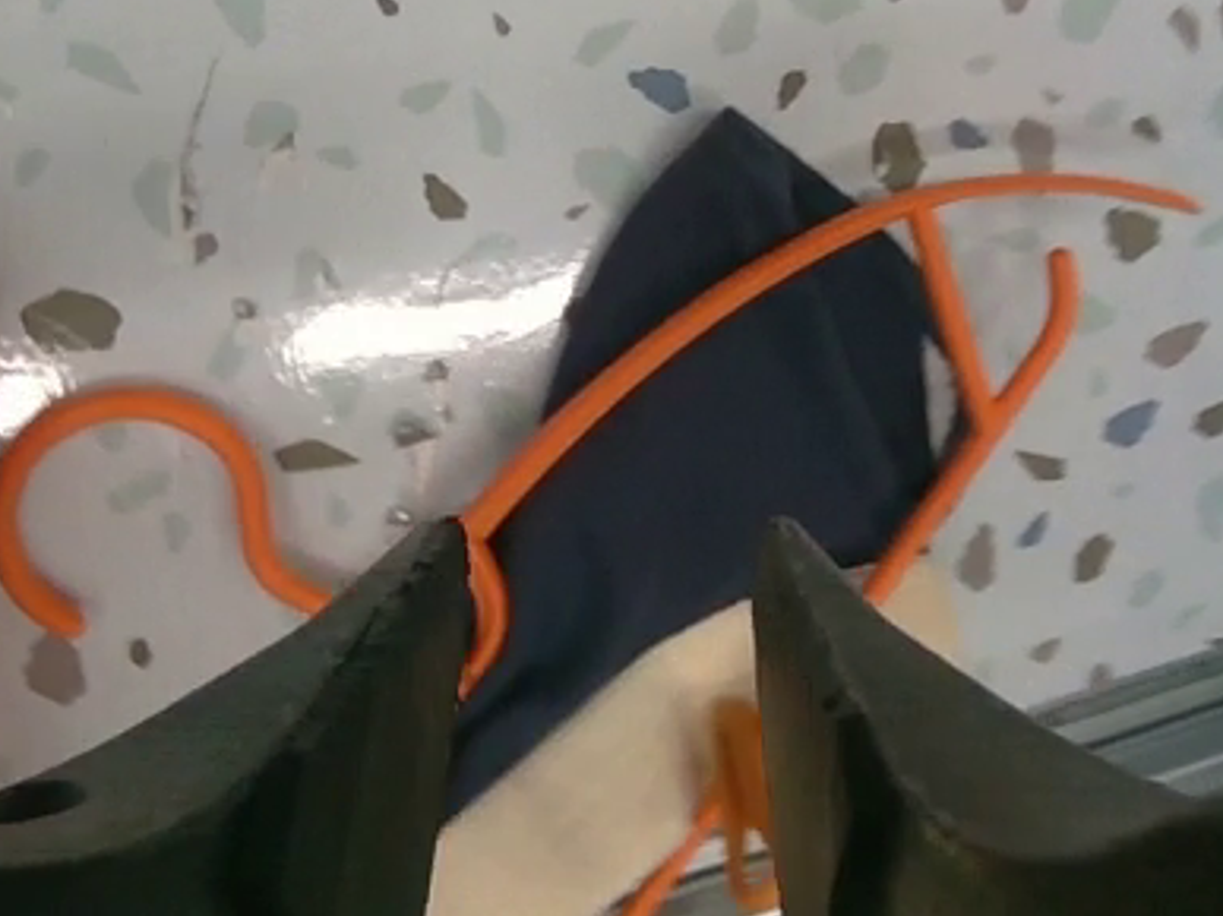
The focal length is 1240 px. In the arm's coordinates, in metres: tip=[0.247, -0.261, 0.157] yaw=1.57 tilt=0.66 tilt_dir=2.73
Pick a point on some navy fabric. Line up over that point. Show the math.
Navy fabric: at (791, 415)
Going straight down, the gripper lands at: (446, 289)
Error right in the picture ≈ 0.080 m
Error up in the picture ≈ -0.033 m
Picture right, in the arm's axes = (cos(yaw), sin(yaw)) = (cos(1.57), sin(1.57)) = (0.001, 1.000)
Picture up, in the arm's axes = (-sin(yaw), cos(yaw)) = (-1.000, 0.001)
Move = error right × picture right + error up × picture up = 0.080 × (0.001, 1.000) + (-0.033) × (-1.000, 0.001) = (0.033, 0.080) m
New position = tip + move = (0.247, -0.261) + (0.033, 0.080) = (0.280, -0.181) m
Distance to move = √(0.033² + 0.080²) = 0.087 m
Lined up before moving (within 0.02 m)? 0.087 ≥ 0.02, so no
